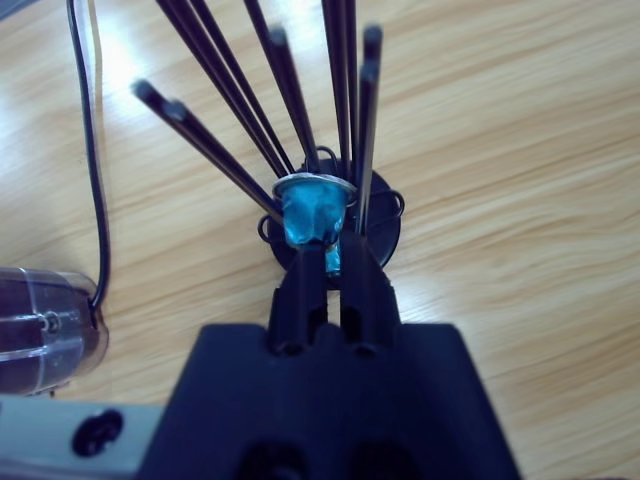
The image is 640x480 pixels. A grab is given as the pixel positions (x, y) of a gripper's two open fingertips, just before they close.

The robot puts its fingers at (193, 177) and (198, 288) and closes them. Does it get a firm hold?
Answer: No

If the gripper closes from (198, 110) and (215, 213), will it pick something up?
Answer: Yes

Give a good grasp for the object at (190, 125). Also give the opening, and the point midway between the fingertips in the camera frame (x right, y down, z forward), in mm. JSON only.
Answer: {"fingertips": [[231, 206], [245, 118]], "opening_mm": 31, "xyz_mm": [-30, -31, 99]}

